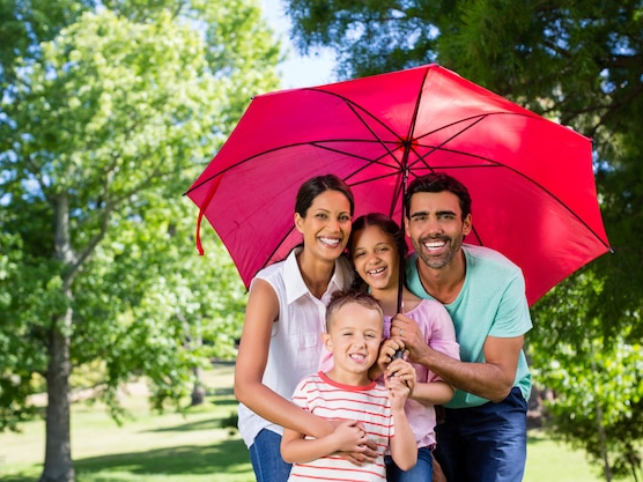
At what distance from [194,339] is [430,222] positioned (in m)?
16.0

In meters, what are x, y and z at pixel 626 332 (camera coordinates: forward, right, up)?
(8.37, 2.92, -0.88)

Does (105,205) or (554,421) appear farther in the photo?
(105,205)

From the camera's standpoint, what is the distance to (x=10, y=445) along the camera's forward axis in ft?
88.0

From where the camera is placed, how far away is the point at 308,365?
10.4 ft

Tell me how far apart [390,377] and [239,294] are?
1612 centimetres

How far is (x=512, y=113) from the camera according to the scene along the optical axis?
3.32 metres

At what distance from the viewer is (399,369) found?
2.81 meters

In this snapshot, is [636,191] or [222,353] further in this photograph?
[222,353]

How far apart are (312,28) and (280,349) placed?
15.3ft

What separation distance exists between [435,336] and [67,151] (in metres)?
13.8

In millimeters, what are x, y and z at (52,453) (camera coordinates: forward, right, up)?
(17587, -5427, -4295)

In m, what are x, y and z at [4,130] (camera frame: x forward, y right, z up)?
(16.37, -5.96, 2.09)

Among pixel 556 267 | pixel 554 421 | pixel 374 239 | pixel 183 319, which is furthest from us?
pixel 183 319

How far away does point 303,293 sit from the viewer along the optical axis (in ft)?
10.2

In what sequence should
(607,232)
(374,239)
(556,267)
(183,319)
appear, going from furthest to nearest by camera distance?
(183,319) > (607,232) > (556,267) > (374,239)

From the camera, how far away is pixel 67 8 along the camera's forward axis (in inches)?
662

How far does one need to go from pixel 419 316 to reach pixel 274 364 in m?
0.56

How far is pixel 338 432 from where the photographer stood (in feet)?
9.05

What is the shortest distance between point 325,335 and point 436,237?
57 cm

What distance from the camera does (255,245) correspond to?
3.85m

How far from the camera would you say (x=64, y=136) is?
15.3 m

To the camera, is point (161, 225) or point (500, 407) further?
point (161, 225)
